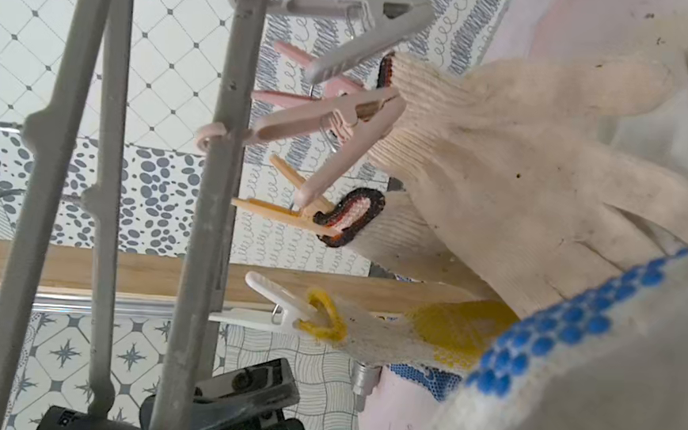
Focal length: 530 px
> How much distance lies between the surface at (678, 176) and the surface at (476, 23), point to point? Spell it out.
forty centimetres
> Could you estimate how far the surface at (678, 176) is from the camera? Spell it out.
twenty-seven centimetres
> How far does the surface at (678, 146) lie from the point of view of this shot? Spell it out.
twenty-nine centimetres
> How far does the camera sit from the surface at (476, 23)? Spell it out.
sixty-two centimetres
